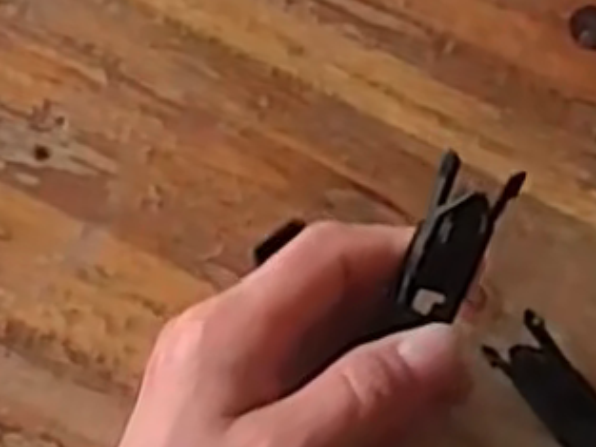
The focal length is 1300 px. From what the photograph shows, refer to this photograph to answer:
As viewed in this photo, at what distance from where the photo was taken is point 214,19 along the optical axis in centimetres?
40.7

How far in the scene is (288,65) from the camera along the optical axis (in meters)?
0.407

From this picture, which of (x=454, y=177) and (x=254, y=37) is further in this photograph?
(x=254, y=37)

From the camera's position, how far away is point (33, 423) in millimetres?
374

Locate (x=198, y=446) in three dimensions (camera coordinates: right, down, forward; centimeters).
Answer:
(-2.3, 5.2, 30.1)

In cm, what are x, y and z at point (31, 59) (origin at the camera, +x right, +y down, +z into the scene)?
(-8.3, -5.1, 40.0)

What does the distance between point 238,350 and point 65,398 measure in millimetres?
88

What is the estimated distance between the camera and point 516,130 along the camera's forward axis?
0.409m

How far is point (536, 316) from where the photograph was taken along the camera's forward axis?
1.267 ft

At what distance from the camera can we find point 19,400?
0.375 m

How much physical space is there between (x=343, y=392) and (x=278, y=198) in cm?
10.5

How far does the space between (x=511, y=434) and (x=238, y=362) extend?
11.1 cm

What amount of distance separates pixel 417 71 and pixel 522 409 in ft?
0.359

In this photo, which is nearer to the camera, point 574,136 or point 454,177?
point 454,177

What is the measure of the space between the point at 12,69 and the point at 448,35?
0.137m

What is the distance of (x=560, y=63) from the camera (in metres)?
0.415

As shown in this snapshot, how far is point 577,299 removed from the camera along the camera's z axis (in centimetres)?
40.0

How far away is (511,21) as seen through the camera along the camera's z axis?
0.417 meters

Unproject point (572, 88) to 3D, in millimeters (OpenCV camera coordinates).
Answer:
(86, -43, 414)
